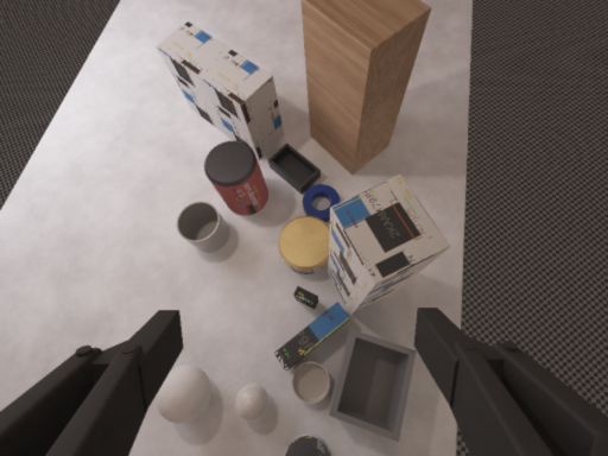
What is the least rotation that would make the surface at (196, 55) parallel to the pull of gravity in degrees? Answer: 90 deg
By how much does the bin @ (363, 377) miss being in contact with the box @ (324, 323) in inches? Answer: 0.5 in
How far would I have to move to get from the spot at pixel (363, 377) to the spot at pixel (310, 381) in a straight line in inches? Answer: 2.8 in
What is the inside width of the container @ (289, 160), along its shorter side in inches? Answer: 1.5 in
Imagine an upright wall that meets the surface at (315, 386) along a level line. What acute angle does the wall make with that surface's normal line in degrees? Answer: 0 deg
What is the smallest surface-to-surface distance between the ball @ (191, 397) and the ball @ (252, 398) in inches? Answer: 1.3 in
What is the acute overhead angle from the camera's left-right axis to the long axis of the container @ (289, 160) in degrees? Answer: 44 deg
